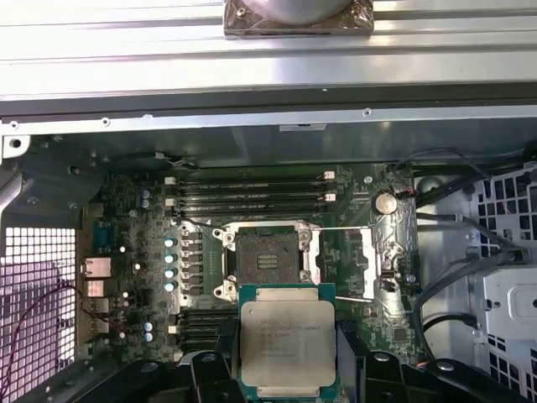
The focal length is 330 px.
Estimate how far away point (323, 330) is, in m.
0.15
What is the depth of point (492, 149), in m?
0.28
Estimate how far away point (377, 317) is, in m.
0.31
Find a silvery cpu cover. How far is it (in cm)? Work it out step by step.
Position in the image: (247, 17)
Endpoints: (225, 17), (372, 17)
Apparent size = 372 - 225 = 147 px
Actual size: about 15.1 cm
Distance from the camera = focal length * actual size / apparent size = 330 * 15.1 / 147 = 33.9 cm
